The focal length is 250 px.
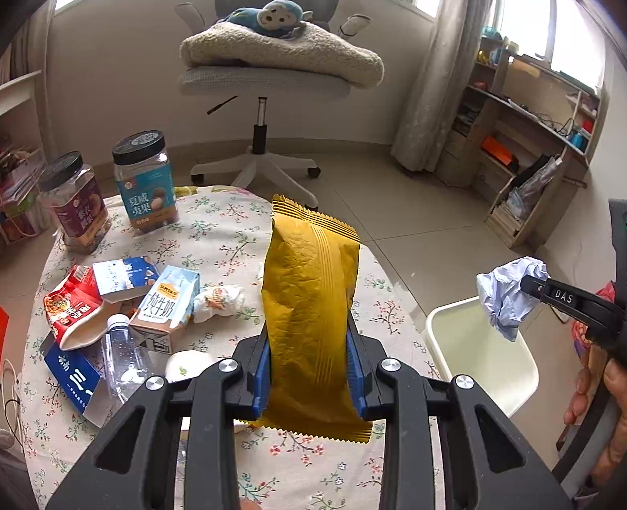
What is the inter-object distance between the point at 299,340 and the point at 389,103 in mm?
1591

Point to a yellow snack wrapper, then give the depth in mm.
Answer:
(311, 297), 98 mm

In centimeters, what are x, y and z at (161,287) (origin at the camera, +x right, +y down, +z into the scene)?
(-18.0, 3.8, 25.1)

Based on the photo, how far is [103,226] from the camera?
13.09 inches

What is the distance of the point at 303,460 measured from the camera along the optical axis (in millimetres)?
185

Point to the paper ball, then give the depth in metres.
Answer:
(506, 294), 0.198 metres

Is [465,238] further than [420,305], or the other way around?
[465,238]

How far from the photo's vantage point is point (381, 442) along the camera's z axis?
0.676ft

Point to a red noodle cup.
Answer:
[75,309]

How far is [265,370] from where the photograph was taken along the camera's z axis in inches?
3.36

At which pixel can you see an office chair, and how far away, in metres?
[270,73], 0.481 metres

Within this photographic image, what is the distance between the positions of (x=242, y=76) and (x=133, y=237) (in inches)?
17.32

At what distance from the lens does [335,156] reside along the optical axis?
1.366m

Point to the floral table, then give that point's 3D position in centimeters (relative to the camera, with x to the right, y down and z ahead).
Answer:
(218, 234), at (-15.4, -3.4, 38.0)

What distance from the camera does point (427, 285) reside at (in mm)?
765

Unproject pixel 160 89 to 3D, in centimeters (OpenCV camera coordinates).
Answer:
(-70.8, -77.3, 78.8)

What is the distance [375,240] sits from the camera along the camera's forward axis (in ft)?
2.888

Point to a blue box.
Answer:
(75,377)

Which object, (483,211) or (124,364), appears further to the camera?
(483,211)

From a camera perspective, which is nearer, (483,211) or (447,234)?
(447,234)

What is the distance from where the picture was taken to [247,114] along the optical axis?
107.7 cm

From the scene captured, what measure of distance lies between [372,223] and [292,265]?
89.3cm

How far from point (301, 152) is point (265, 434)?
1371 millimetres
